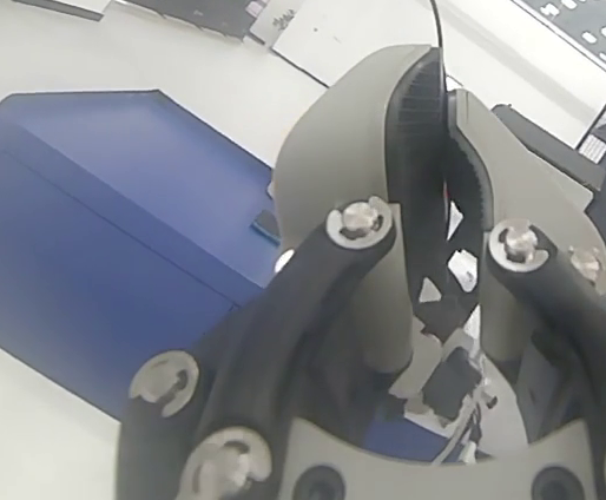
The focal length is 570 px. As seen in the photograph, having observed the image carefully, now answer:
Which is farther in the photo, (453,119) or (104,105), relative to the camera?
(104,105)

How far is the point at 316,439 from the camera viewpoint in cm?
7.7

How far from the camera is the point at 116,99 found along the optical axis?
893mm

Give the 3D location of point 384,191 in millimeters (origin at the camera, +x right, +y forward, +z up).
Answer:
(14, 102, 10)

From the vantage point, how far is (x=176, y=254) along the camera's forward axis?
0.659m

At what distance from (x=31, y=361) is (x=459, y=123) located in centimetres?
65.6

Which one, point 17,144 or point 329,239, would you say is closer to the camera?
point 329,239

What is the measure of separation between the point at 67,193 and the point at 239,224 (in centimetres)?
21.0

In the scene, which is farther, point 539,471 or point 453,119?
point 453,119

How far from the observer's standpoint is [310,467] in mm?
74

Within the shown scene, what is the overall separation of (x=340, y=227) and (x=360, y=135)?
0.020 meters

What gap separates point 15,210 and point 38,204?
2.2cm

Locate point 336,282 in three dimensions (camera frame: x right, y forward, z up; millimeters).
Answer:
(5, 89, -5)

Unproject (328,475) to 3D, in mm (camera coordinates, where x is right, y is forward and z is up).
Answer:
(3, 74, -26)

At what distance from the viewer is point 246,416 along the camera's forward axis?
78 mm

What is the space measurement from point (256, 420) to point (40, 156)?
2.087 feet

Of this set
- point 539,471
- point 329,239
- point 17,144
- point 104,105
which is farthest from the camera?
point 104,105

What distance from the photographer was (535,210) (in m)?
0.094

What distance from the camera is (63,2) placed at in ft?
15.214

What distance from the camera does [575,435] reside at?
0.069 m

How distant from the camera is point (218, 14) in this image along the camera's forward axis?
6.531 meters

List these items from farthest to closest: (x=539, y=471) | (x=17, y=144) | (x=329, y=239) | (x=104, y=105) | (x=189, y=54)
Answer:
(x=189, y=54)
(x=104, y=105)
(x=17, y=144)
(x=329, y=239)
(x=539, y=471)

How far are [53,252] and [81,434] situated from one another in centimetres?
18.8
